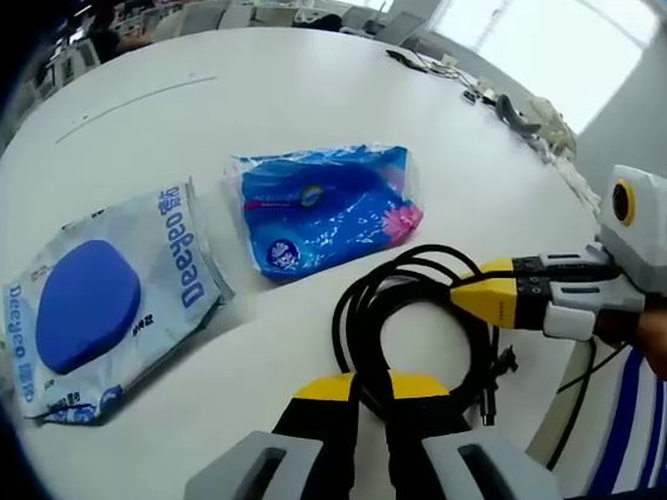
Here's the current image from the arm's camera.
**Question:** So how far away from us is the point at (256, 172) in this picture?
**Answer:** 12.5 centimeters

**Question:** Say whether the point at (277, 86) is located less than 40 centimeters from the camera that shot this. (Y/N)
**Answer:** Y

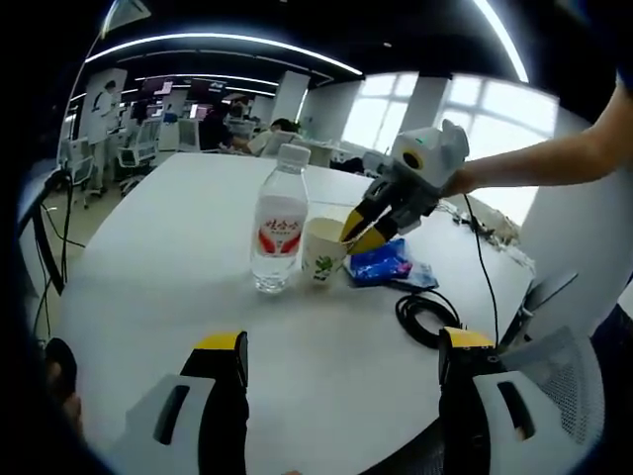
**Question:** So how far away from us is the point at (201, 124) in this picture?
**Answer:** 157.5 centimeters

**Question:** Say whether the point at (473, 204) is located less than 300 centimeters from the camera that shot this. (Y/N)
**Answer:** Y

